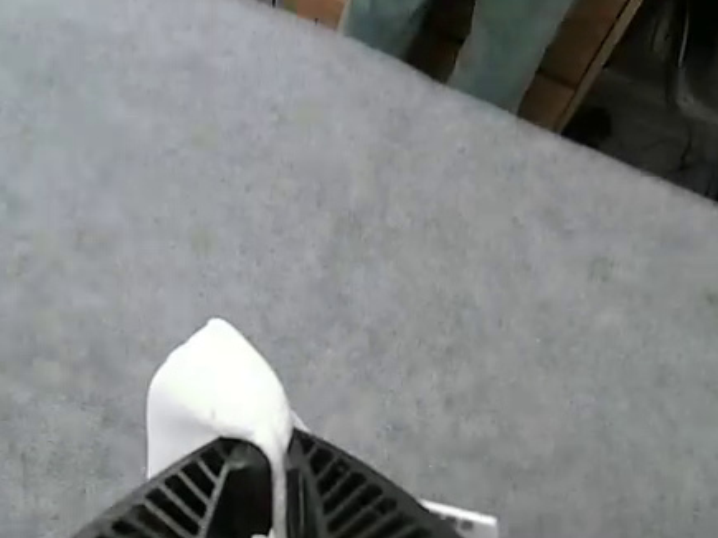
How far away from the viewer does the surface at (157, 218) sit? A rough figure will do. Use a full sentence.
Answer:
The depth of the surface at (157, 218) is 17 inches.
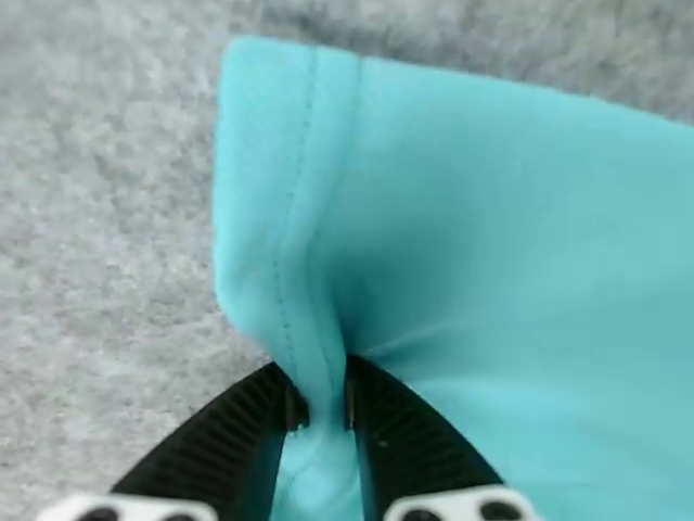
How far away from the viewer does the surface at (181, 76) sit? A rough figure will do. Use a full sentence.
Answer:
The depth of the surface at (181, 76) is 2 inches.
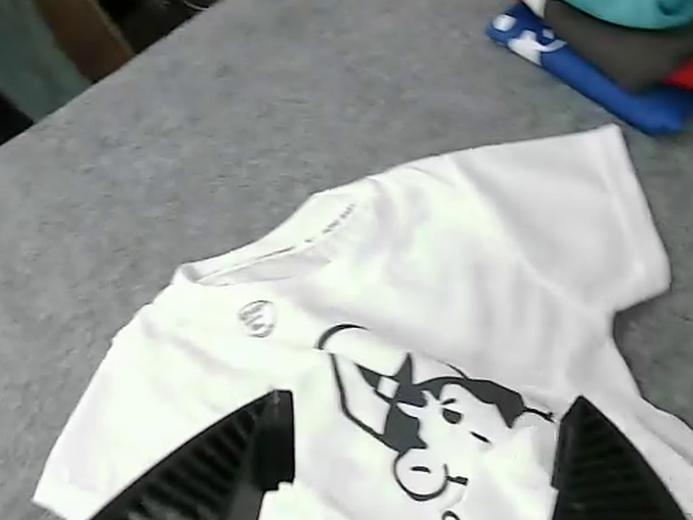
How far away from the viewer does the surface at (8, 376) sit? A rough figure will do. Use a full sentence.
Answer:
The depth of the surface at (8, 376) is 15 inches.
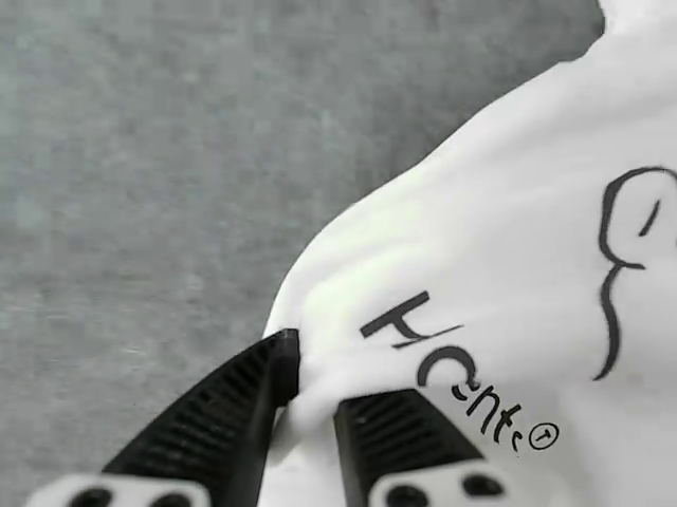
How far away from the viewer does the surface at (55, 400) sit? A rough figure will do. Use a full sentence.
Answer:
The depth of the surface at (55, 400) is 8 inches.
